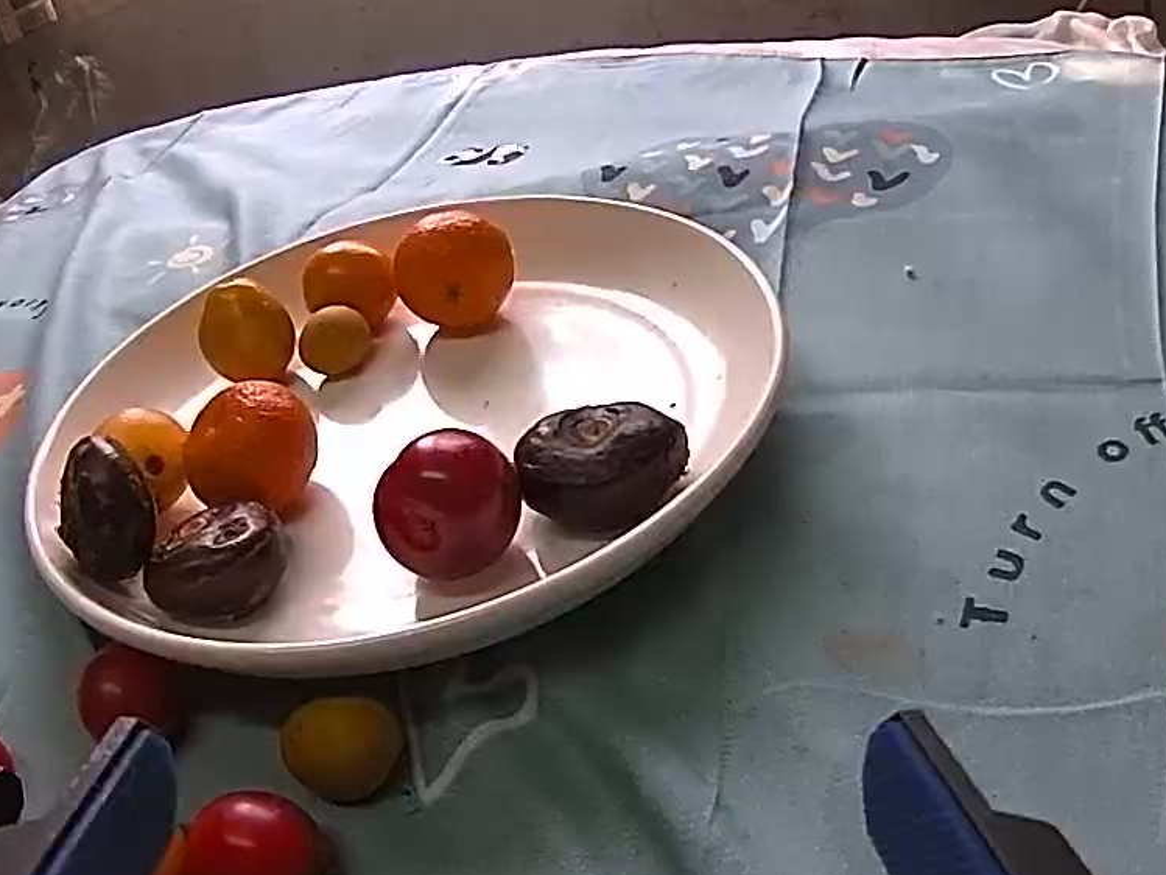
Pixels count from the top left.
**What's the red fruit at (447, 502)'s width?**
1.4in

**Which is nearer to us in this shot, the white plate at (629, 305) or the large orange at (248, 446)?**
the large orange

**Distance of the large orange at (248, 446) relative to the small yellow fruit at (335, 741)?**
4.2in

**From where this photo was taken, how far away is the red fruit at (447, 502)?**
9.4in

